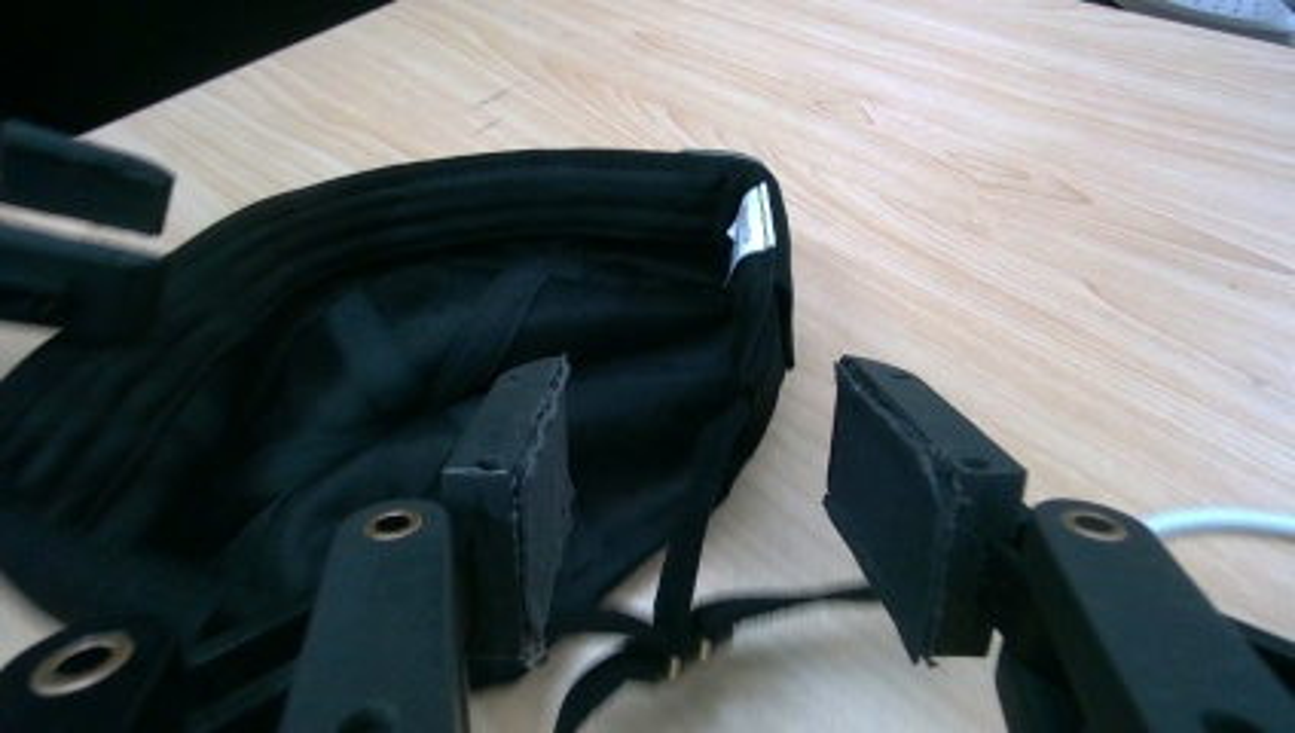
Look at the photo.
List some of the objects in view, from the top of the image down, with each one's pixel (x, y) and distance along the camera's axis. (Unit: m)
black fabric hat: [316, 355]; 0.201 m
white cable: [1201, 520]; 0.178 m

